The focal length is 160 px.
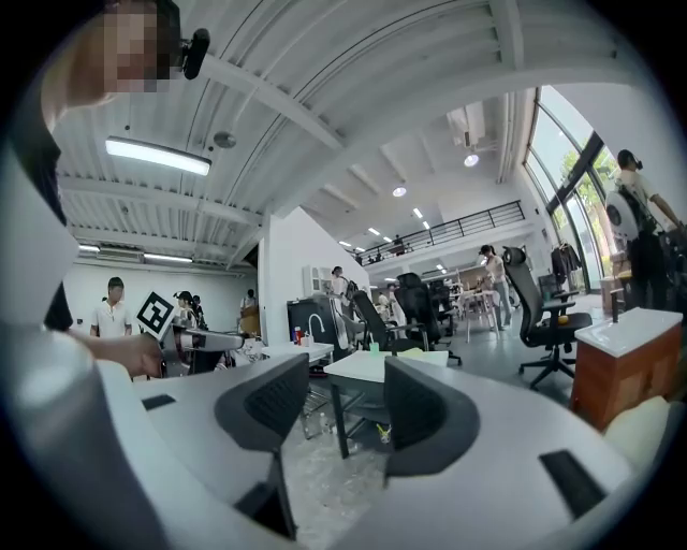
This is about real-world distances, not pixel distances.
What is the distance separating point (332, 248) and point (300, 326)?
2.815m

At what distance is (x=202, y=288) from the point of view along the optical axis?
3.440 meters

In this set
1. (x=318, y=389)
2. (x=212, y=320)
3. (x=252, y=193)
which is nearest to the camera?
(x=318, y=389)

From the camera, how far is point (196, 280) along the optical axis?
11.042ft

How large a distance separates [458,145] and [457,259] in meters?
4.409

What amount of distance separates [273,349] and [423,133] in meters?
6.785

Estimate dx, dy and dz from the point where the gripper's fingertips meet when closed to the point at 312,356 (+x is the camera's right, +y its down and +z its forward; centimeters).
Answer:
(-28.9, 66.8, 123.0)

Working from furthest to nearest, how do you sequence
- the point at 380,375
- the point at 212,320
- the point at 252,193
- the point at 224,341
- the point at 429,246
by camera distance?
the point at 429,246
the point at 212,320
the point at 252,193
the point at 380,375
the point at 224,341

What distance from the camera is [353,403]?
3.283 feet

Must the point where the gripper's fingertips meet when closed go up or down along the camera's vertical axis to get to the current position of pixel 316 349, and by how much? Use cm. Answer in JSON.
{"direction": "down", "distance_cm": 64.9}

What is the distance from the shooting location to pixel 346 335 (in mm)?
2312

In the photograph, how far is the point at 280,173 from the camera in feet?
5.896

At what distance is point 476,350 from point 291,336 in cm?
255.7

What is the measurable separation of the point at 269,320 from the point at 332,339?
87.8 cm

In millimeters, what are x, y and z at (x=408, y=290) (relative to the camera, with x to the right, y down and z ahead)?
(685, 168, 1706)

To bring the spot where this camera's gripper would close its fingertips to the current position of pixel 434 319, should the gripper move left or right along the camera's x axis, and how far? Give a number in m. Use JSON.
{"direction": "right", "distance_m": 0.940}

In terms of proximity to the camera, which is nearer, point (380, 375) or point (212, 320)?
point (380, 375)

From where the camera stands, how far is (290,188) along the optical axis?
1.939 metres

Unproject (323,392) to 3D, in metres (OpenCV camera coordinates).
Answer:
(-0.247, 1.287, 1.535)

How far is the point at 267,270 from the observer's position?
2.140 meters

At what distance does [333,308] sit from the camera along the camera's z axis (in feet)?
7.267

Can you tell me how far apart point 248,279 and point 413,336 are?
183.05 inches

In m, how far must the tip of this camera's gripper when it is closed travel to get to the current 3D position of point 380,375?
0.824

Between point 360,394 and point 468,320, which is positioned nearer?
point 360,394

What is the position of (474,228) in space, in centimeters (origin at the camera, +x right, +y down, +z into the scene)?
(481.7, -176.1, 497.6)

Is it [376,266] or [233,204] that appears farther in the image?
[376,266]

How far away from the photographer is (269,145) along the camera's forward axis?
1375mm
